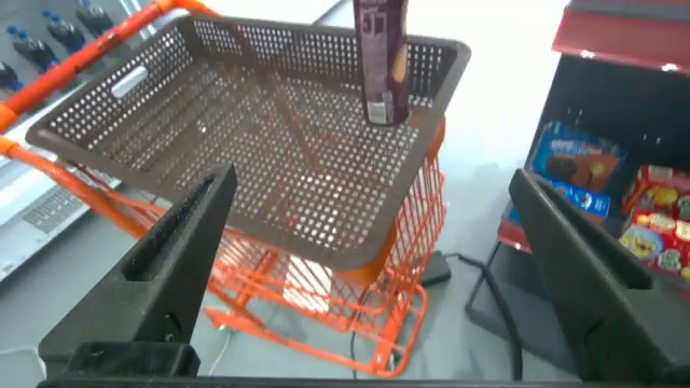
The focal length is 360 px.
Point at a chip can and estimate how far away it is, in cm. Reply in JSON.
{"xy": [380, 65], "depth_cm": 41.3}
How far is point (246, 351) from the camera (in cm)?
108.4
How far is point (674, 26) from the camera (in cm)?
35.9
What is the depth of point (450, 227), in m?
1.201
